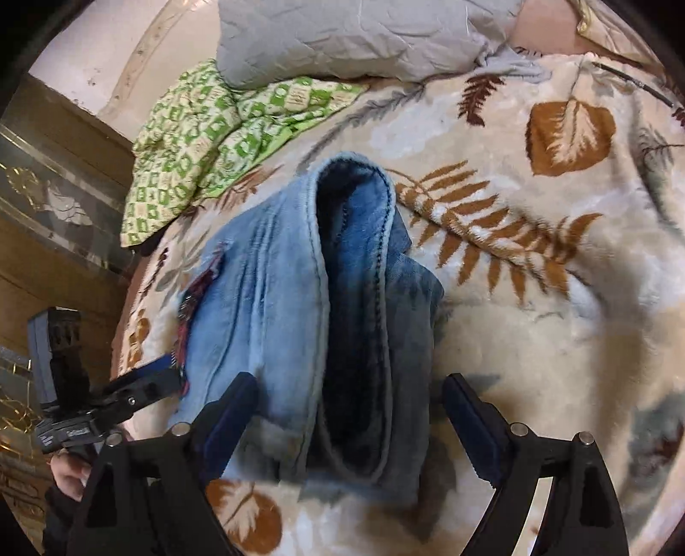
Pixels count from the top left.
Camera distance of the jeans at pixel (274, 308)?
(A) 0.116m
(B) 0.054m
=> A
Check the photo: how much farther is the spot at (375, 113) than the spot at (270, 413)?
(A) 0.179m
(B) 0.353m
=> A
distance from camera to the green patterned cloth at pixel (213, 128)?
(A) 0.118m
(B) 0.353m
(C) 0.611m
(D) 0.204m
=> B
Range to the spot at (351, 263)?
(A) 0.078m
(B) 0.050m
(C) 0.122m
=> C
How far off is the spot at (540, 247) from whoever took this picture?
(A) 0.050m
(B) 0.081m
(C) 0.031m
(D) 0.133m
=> D
